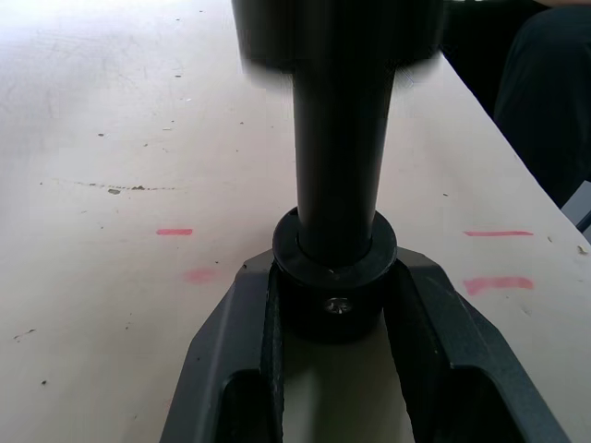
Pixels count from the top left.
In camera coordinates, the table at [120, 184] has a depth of 132 mm.
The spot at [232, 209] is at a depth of 125 mm.
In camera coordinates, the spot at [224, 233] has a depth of 117 mm.
